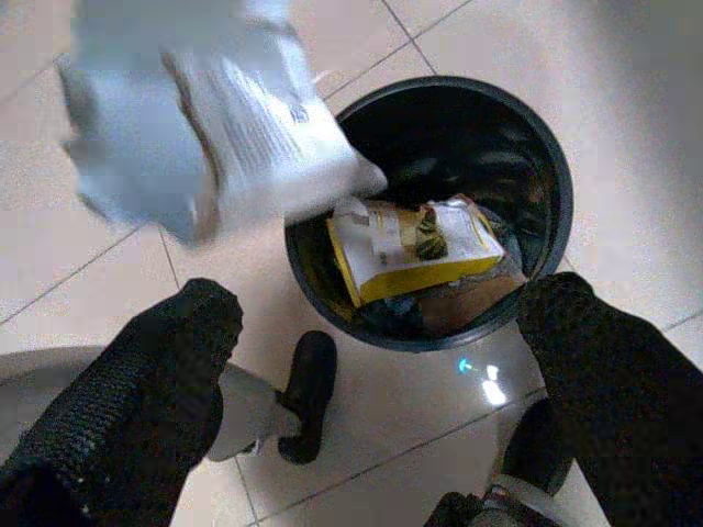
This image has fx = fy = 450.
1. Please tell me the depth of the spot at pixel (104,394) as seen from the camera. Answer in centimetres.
6.2
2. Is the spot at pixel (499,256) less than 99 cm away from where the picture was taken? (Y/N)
Y
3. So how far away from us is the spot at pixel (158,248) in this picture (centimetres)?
80.2
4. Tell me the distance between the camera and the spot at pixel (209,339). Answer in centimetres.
8.9
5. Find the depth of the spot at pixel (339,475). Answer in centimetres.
61.7
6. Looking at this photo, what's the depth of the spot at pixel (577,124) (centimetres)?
61.2
